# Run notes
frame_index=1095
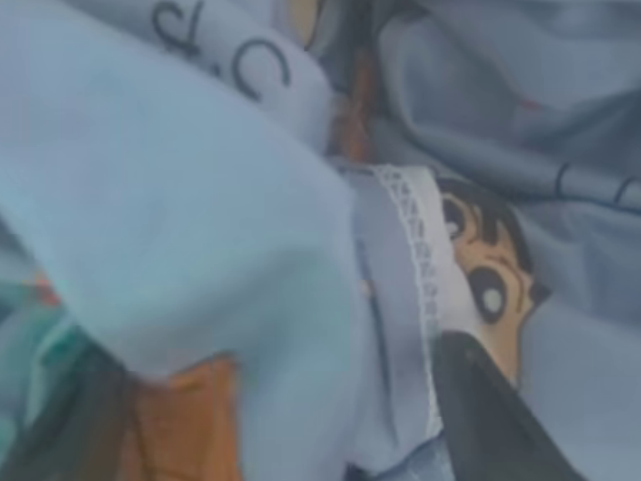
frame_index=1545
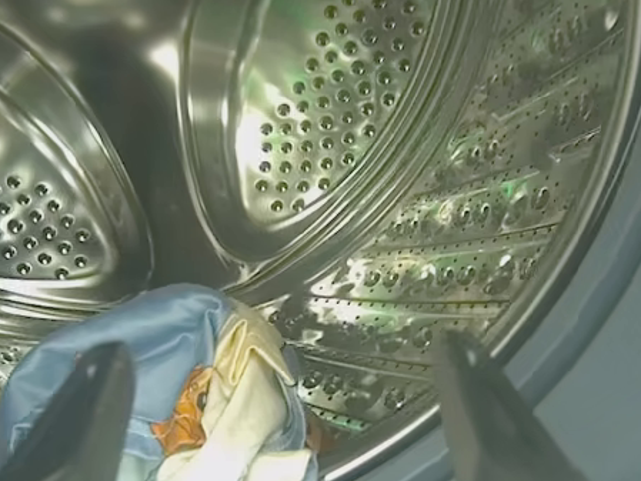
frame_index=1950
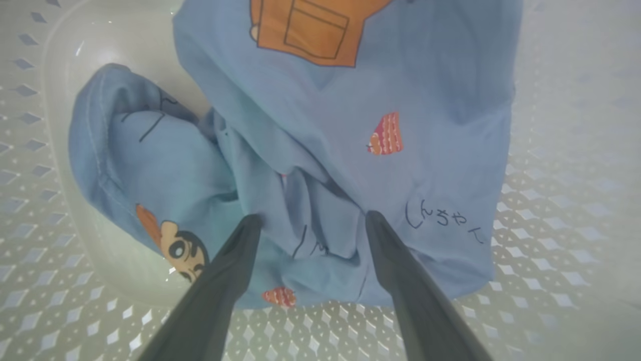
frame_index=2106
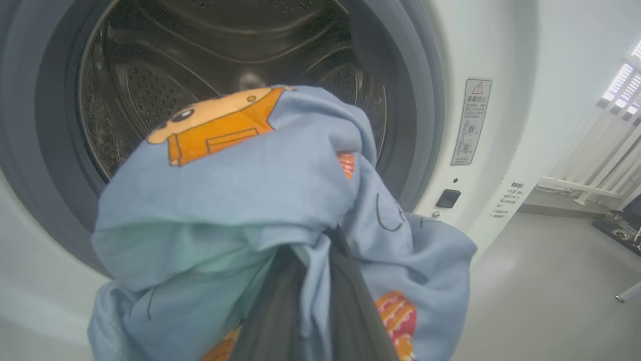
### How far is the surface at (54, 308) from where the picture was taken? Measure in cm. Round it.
Estimated at 21 centimetres.

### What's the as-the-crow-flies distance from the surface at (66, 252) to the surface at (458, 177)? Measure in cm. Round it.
About 35 centimetres apart.

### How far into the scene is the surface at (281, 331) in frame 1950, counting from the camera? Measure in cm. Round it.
The surface at (281, 331) in frame 1950 sits about 15 centimetres away.

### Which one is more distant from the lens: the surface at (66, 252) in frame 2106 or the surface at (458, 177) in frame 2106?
I'd go with the surface at (458, 177) in frame 2106.

